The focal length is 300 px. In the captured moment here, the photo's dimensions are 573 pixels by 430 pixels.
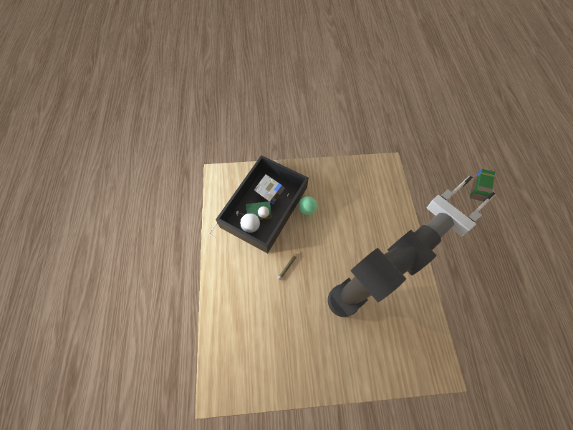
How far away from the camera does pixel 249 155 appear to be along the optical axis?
86.11 inches

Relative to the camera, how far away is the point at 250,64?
257.8cm

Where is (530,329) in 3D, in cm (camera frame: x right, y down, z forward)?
(141.7, 66.4, 172.3)

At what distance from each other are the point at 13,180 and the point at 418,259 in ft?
8.657

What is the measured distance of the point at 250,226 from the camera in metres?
0.994

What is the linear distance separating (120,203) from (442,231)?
1989mm

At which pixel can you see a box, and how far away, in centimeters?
(482, 185), 74.0 centimeters

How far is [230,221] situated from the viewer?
1075 mm

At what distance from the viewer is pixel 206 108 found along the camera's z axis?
2.366 meters

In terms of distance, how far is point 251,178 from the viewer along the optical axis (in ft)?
3.634

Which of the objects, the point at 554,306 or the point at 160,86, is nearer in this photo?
the point at 554,306

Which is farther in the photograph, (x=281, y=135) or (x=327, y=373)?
(x=281, y=135)

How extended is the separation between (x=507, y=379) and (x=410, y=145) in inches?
62.26

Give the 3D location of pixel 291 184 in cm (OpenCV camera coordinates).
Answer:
(2.1, -11.7, 114.2)

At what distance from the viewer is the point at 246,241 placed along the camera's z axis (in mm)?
1041

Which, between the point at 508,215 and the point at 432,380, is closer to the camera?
the point at 432,380

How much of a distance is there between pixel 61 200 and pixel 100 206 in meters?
0.274

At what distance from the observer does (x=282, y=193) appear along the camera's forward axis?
44.27 inches

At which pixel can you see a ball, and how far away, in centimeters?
[250, 223], 99.2 centimeters
